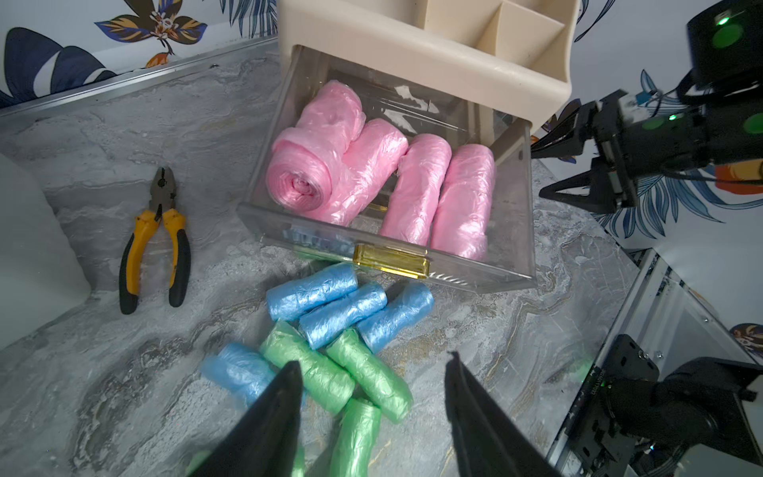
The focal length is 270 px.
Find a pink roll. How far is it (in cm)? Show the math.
Position in the image: (425, 161)
Edge pixels: (397, 182), (439, 193)
Size in the image = √((439 − 397)² + (193 − 182)²) = 43 px
True size ≈ 3.3 cm
Depth = focal length × true size ÷ size in the image = 270 × 3.3 ÷ 43 = 20.7 cm
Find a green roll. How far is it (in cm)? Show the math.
Position in the image: (382, 384)
Edge pixels: (337, 338), (407, 412)
Size in the image = √((407 − 337)² + (412 − 338)²) = 102 px
True size ≈ 10.4 cm
Depth = focal length × true size ÷ size in the image = 270 × 10.4 ÷ 102 = 27.5 cm
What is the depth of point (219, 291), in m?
0.313
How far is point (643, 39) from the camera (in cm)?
40.0
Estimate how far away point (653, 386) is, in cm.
32.9
